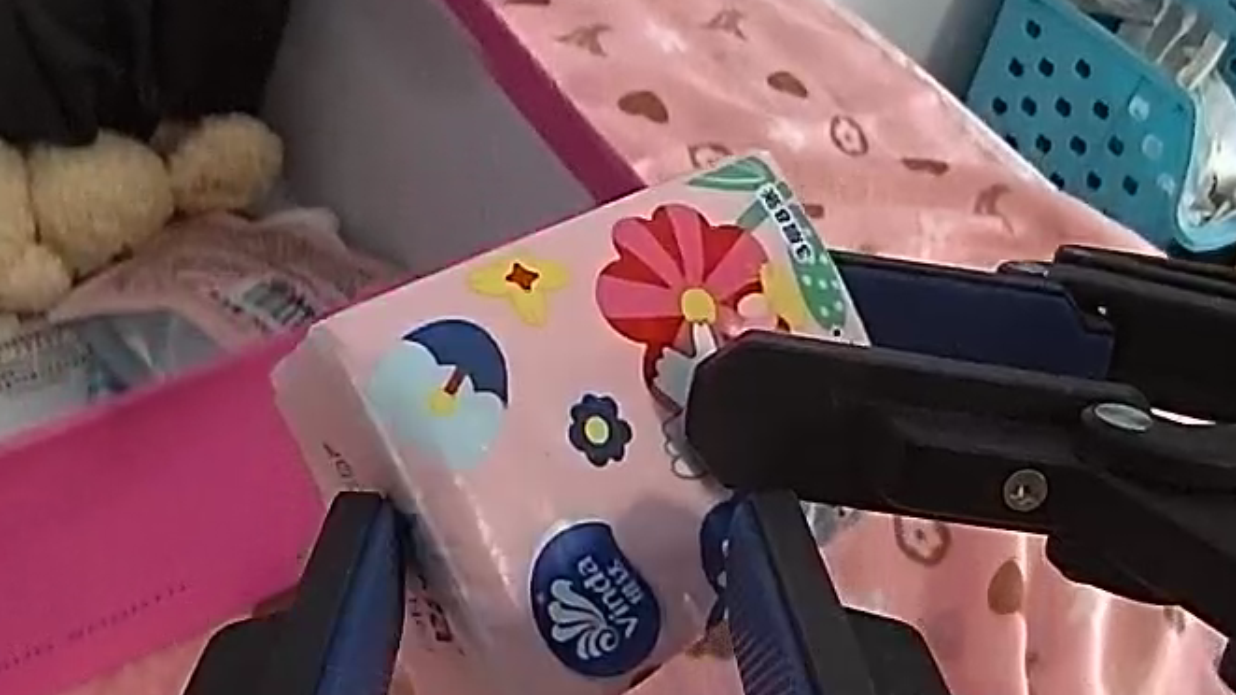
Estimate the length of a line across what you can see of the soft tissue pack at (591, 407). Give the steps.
Actual span ≈ 5.0 cm
Edges: (511, 243), (704, 637)
Span in the image = sqrt((704 - 511)^2 + (637 - 243)^2) = 439 px
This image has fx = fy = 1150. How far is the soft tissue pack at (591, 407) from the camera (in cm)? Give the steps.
Depth = focal length * actual span / span in the image = 1150 * 5.0 / 439 = 13.1 cm
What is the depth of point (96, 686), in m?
0.220
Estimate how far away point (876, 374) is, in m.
0.122
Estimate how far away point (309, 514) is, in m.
0.226
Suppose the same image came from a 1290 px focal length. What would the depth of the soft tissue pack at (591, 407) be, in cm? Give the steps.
Depth = focal length * actual span / span in the image = 1290 * 5.0 / 439 = 14.7 cm
